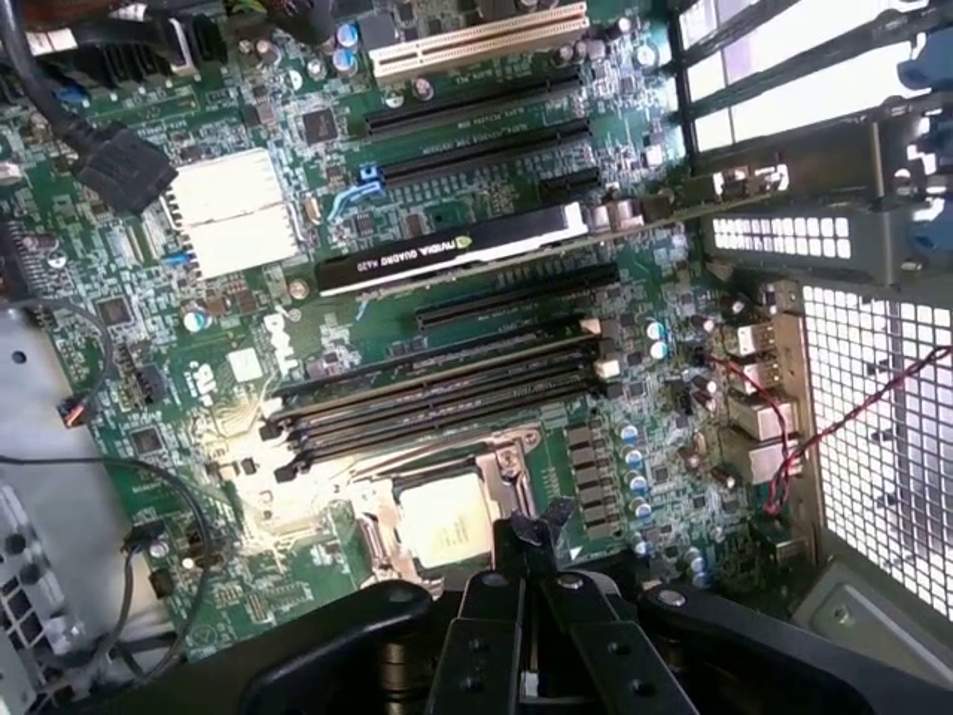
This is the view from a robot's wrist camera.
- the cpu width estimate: 4.6 cm
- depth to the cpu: 27.3 cm
